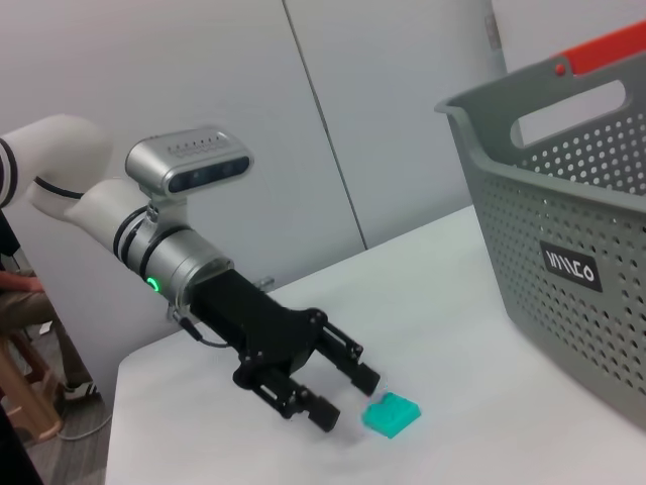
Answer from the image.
the small green block near (387, 416) is the destination; in depth from the camera, the wooden stool near (32, 413) goes closer
Centring the wooden stool near (32, 413) horizontally in the photo means moving it to the right.
The small green block near (387, 416) lies, in relation to the wooden stool near (32, 413), on the right side of it in the image.
